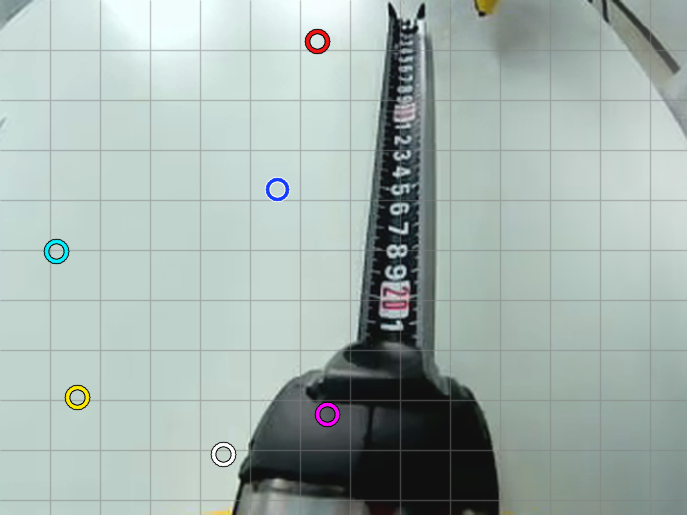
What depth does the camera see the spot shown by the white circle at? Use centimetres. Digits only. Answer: 13.4
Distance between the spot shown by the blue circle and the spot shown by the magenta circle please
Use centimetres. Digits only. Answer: 14.1
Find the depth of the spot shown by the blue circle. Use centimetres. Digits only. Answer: 19.5
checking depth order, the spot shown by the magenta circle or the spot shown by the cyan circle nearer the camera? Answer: spot shown by the magenta circle
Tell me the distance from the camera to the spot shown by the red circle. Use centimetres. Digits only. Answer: 27.0
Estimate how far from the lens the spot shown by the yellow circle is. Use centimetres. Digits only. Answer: 15.2
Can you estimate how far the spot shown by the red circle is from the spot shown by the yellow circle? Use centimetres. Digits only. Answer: 26.0
